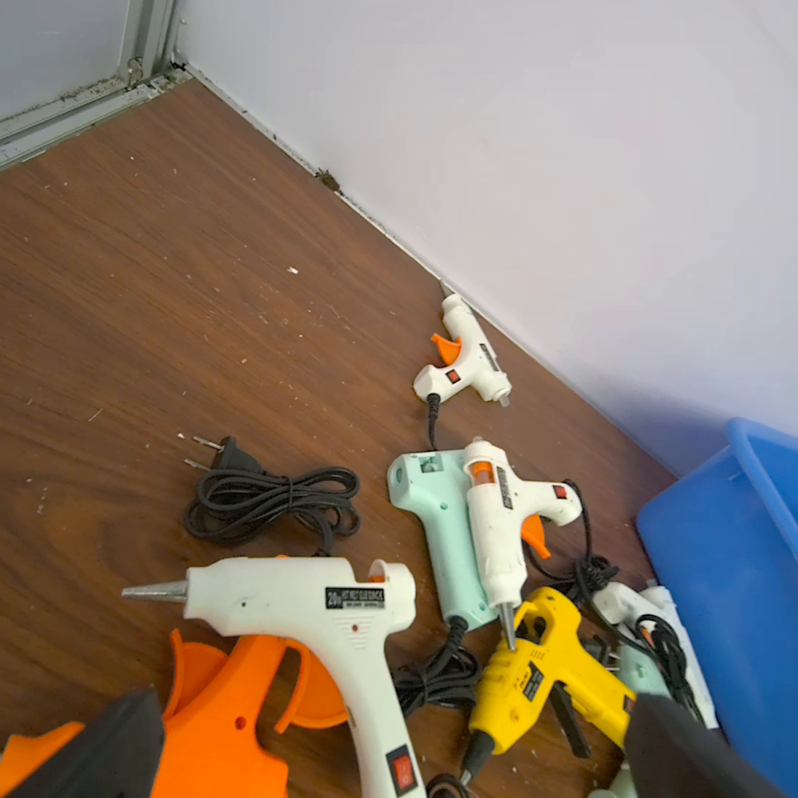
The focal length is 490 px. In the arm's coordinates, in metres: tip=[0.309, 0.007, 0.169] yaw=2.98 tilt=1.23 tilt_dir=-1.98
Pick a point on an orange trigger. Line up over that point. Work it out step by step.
Orange trigger: pixel (531, 532)
Where the gripper would land: (184, 775)
Gap right in the picture ≈ 0.195 m
Gap up in the picture ≈ 0.137 m
Picture right, in the arm's axes = (cos(yaw), sin(yaw)) = (cos(2.98), sin(2.98)) = (-0.987, 0.161)
Picture up, in the arm's axes = (-sin(yaw), cos(yaw)) = (-0.161, -0.987)
Move = gap right × picture right + gap up × picture up = 0.195 × (-0.987, 0.161) + 0.137 × (-0.161, -0.987) = (-0.215, -0.104) m
Target = tip + move = (0.309, 0.007) + (-0.215, -0.104) = (0.094, -0.097) m
Length of the move = √((-0.215)² + (-0.104)²) = 0.239 m
Already lined up (within 0.02 m)? 0.239 ≥ 0.02, so no
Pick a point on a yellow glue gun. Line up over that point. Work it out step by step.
Yellow glue gun: pixel (551, 666)
Where the gripper would land: (184, 775)
Gap right in the picture ≈ 0.204 m
Gap up in the picture ≈ 0.061 m
Picture right, in the arm's axes = (cos(yaw), sin(yaw)) = (cos(2.98), sin(2.98)) = (-0.987, 0.161)
Picture up, in the arm's axes = (-sin(yaw), cos(yaw)) = (-0.161, -0.987)
Move = gap right × picture right + gap up × picture up = 0.204 × (-0.987, 0.161) + 0.061 × (-0.161, -0.987) = (-0.211, -0.027) m
Target = tip + move = (0.309, 0.007) + (-0.211, -0.027) = (0.098, -0.020) m
Length of the move = √((-0.211)² + (-0.027)²) = 0.213 m
Already lined up (within 0.02 m)? 0.213 ≥ 0.02, so no
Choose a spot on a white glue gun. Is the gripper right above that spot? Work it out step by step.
White glue gun: pixel (298, 599)
Where the gripper would land: (184, 775)
Gap right in the picture ≈ 0.025 m
Gap up in the picture ≈ 0.058 m
Picture right, in the arm's axes = (cos(yaw), sin(yaw)) = (cos(2.98), sin(2.98)) = (-0.987, 0.161)
Picture up, in the arm's axes = (-sin(yaw), cos(yaw)) = (-0.161, -0.987)
Move = gap right × picture right + gap up × picture up = 0.025 × (-0.987, 0.161) + 0.058 × (-0.161, -0.987) = (-0.034, -0.053) m
Target = tip + move = (0.309, 0.007) + (-0.034, -0.053) = (0.275, -0.046) m
Length of the move = √((-0.034)² + (-0.053)²) = 0.063 m
Lined up (within 0.02 m)? 0.063 ≥ 0.02, so no
